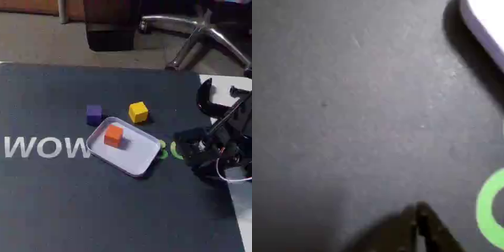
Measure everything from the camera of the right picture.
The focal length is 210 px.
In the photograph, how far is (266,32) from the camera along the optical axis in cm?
8.4

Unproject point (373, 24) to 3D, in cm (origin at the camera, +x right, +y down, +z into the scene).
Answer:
(-0.2, -4.1, 8.4)

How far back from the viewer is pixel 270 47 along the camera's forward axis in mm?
84

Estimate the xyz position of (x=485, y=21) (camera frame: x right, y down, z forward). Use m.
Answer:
(0.040, -0.039, 0.075)

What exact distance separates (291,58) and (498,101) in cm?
8.7

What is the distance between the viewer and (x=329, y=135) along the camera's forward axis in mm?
85

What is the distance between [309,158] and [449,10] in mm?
84

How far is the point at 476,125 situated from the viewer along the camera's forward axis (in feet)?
0.28

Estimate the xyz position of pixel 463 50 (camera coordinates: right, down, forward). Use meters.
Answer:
(0.036, -0.032, 0.085)

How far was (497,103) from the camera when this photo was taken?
8.5 centimetres

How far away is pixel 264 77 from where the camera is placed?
84 millimetres

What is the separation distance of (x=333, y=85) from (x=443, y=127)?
0.159 feet

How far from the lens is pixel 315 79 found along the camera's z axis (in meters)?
0.08

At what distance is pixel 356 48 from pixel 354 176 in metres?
0.05

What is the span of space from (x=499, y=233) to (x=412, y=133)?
0.06m

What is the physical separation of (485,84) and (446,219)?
6.0 cm

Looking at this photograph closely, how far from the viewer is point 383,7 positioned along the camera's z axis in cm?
8.4

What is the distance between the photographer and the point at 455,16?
85mm
